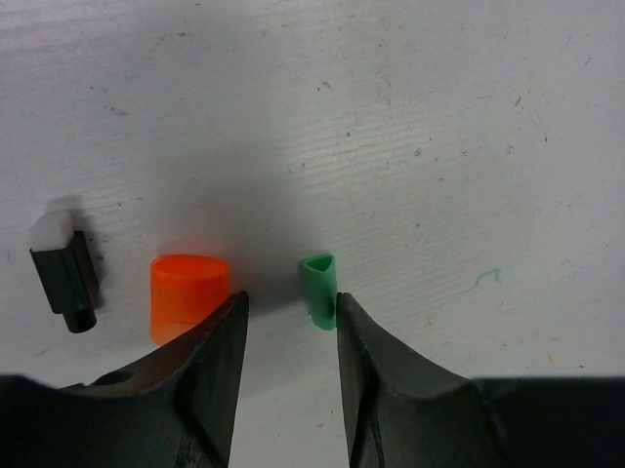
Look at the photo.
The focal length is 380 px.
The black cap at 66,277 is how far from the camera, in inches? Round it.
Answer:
5in
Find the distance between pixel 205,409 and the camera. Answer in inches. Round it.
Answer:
3in
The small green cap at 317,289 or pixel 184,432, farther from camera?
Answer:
The small green cap at 317,289
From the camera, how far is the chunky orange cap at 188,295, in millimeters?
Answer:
130mm
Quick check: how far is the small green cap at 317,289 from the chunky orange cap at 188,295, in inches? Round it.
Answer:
2in
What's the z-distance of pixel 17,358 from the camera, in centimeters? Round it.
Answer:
14cm
